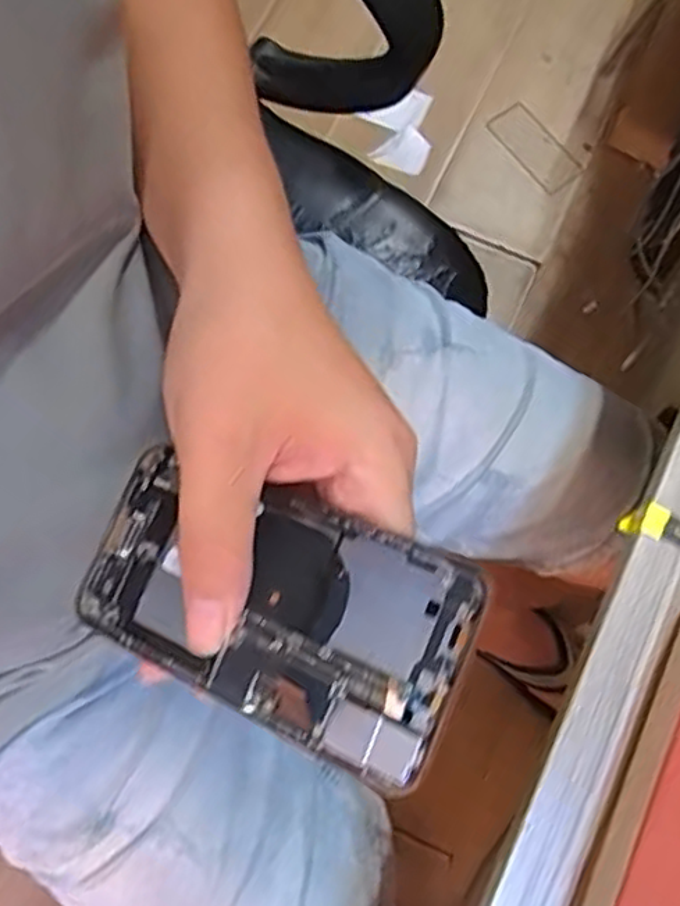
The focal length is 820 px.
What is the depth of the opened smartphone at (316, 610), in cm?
26.7
